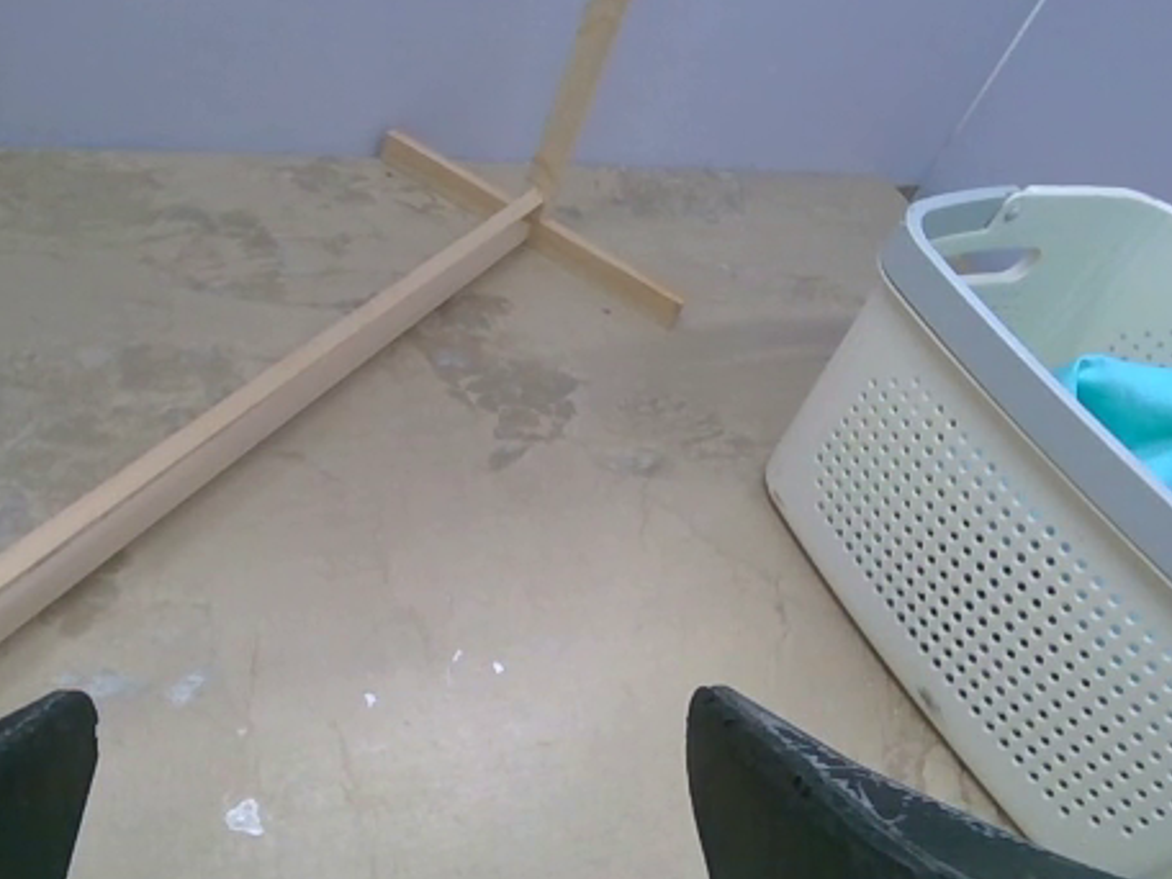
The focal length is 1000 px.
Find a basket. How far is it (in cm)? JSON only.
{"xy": [998, 559], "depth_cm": 49.0}
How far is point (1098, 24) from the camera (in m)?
0.855
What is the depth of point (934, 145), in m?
0.995
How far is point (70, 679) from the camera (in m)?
0.455
